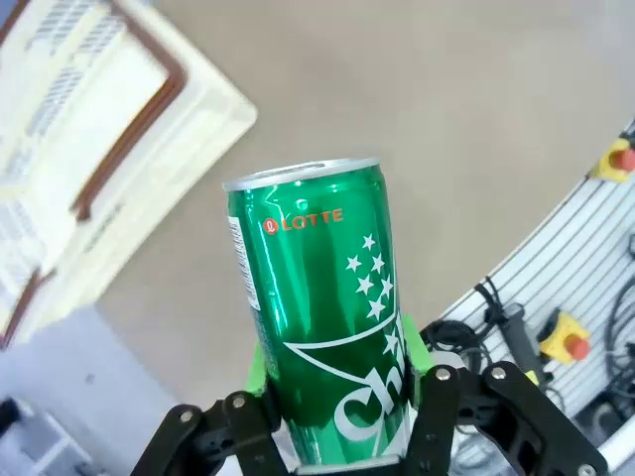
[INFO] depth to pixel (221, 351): 480 mm
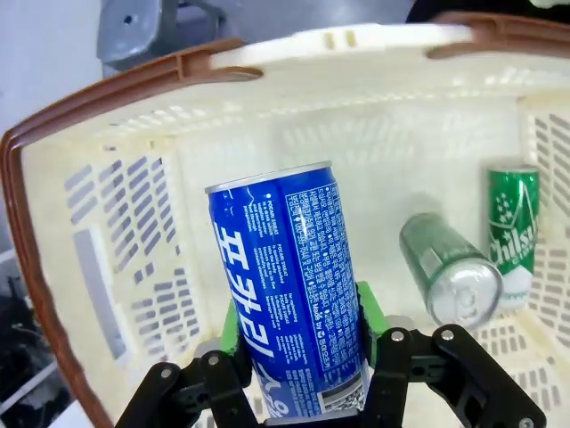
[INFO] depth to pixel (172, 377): 104 mm
